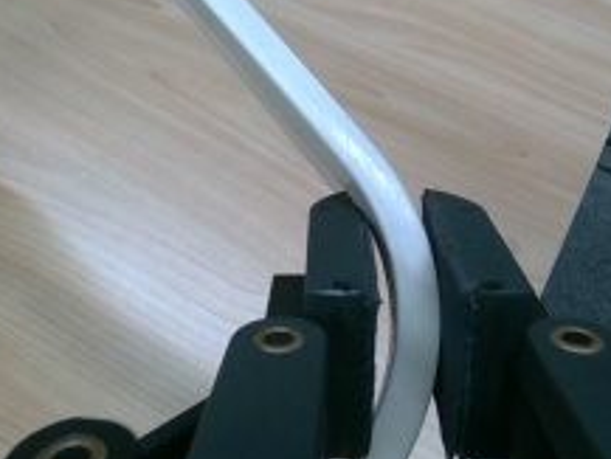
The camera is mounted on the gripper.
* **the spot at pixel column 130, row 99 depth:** 397 millimeters
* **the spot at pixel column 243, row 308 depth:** 327 millimeters
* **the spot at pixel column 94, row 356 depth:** 320 millimeters
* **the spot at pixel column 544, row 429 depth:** 64 millimeters
